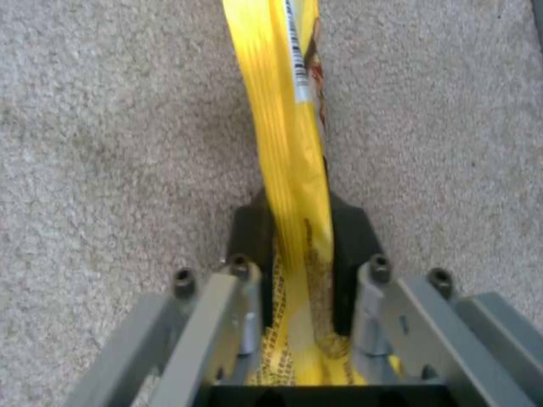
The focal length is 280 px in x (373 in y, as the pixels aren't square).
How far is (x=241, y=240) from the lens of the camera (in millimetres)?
96

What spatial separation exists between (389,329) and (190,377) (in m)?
0.055

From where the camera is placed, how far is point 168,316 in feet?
0.245

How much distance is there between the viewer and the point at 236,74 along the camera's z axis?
5.66 inches

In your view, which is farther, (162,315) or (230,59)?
(230,59)

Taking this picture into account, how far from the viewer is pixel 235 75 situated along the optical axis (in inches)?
5.66

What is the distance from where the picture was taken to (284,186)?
0.105 m

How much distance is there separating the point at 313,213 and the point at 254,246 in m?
0.025

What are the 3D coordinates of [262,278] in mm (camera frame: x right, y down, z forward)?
(-3, 18, 88)

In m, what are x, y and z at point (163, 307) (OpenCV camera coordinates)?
(-0.029, 0.021, 0.073)

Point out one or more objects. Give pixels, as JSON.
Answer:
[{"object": "yellow snack wrapper", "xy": [294, 141]}]

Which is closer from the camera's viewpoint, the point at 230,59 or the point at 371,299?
the point at 371,299

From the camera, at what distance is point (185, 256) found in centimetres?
13.9

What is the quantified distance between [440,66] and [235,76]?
4.71 inches

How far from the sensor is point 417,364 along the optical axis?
68 mm

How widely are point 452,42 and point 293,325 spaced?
15.4 centimetres

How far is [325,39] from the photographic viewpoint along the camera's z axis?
0.490 ft

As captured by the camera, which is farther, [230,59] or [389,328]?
[230,59]
